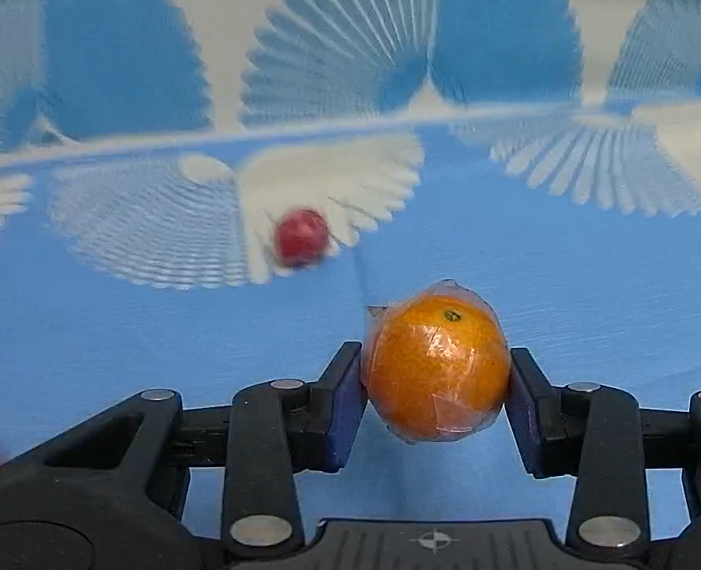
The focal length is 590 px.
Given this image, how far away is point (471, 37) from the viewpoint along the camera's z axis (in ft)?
1.372

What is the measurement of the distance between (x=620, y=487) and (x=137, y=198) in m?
0.383

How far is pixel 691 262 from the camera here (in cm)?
29.8

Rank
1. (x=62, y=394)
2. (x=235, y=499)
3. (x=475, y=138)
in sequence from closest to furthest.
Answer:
(x=235, y=499)
(x=62, y=394)
(x=475, y=138)

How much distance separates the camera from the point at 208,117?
0.427 m

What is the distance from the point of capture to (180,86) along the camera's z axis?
41.2 centimetres

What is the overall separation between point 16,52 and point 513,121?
15.54 inches

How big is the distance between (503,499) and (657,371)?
9.9 centimetres

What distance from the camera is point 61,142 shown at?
41.7 centimetres

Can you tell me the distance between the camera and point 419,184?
377 mm

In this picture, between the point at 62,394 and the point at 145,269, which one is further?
the point at 145,269

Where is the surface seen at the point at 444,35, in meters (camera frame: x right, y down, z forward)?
(0.068, -0.189, 0.416)

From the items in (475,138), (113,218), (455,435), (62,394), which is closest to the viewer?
(455,435)

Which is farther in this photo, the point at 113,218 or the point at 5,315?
the point at 113,218

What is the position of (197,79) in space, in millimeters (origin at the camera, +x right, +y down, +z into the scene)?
(-117, -149, 412)

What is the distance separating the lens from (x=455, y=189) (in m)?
0.370

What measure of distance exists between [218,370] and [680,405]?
0.703 feet

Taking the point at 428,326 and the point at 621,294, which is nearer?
the point at 428,326

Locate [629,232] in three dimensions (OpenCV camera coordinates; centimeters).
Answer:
(16.5, -2.9, 32.4)

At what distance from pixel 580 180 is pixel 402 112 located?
0.495 feet

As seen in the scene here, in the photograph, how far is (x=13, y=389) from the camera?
27.5 centimetres

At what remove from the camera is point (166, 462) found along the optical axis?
0.083 metres

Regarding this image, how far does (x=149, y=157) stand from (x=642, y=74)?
41.6cm
